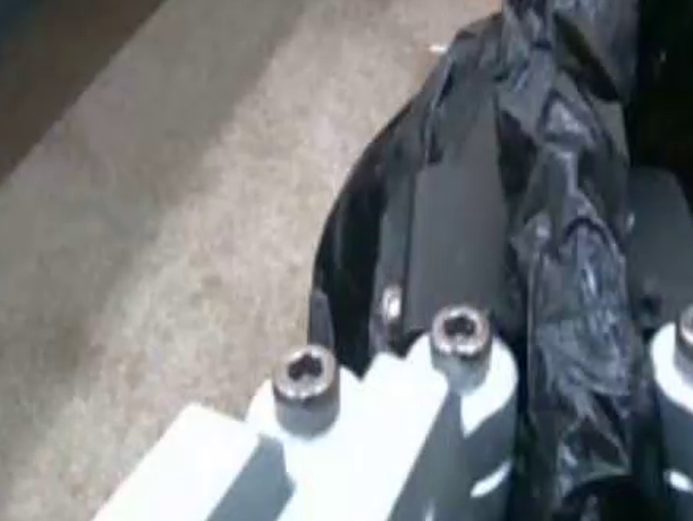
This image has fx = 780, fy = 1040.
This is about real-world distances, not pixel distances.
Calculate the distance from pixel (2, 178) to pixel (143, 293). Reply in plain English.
The segment joining pixel (2, 178) and pixel (143, 293) has a length of 181 millimeters.
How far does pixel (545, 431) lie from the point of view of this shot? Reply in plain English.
By my estimate, pixel (545, 431) is 89 millimeters from the camera.
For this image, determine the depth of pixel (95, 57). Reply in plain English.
Along the camera's viewing axis, pixel (95, 57) is 852 millimeters out.
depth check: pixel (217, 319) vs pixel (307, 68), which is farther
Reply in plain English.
In terms of distance to the camera, between pixel (217, 319) and pixel (307, 68) the larger belongs to pixel (307, 68).
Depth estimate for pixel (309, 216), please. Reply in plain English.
Pixel (309, 216) appears at a camera distance of 707 millimeters.
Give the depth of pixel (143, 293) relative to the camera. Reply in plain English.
The camera's distance to pixel (143, 293) comes out to 659 millimeters.
